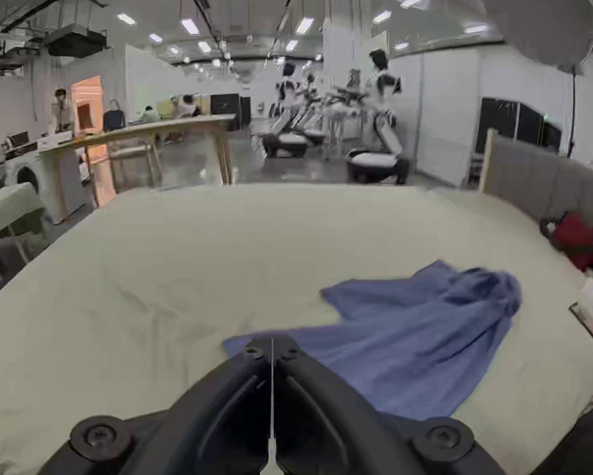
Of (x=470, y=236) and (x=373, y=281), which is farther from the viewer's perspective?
(x=470, y=236)

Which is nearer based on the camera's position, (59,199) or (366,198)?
(366,198)

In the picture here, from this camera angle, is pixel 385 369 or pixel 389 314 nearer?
pixel 385 369

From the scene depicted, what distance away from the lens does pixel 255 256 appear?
1.947 feet

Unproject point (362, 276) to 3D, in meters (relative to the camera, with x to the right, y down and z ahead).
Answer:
(0.142, 0.082, 0.514)

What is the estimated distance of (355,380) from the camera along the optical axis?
0.976 feet

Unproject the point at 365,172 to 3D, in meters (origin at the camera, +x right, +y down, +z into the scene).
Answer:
(0.755, -0.694, 2.549)

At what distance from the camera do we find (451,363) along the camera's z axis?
0.303 meters

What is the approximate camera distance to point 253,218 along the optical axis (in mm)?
800

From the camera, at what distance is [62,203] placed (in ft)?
5.075

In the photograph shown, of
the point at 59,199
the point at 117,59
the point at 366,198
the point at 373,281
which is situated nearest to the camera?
the point at 373,281

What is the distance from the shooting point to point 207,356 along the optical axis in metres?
0.332

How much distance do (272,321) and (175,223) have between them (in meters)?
0.575

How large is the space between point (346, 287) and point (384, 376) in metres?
0.203

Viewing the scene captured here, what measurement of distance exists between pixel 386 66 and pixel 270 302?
2724mm

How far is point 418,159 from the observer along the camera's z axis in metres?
3.375

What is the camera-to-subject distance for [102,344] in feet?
1.048

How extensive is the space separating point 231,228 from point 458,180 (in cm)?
311.4

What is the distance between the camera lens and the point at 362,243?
0.635m

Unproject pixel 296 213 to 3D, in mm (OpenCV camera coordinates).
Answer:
(0, -81, 831)

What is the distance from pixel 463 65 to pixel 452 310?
3241 mm

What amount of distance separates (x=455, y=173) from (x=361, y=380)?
3.296 meters

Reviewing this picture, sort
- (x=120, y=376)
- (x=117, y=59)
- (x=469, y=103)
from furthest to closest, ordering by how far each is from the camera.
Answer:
1. (x=117, y=59)
2. (x=469, y=103)
3. (x=120, y=376)
